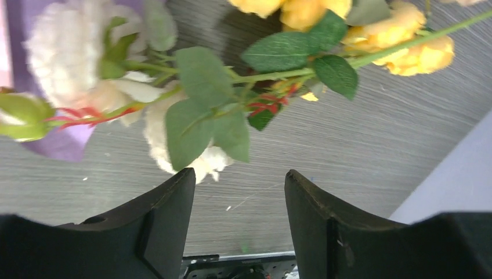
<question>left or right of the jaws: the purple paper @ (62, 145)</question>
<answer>The purple paper @ (62, 145)? left.</answer>
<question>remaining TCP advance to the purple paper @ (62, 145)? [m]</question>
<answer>Approximately 0.037 m.</answer>
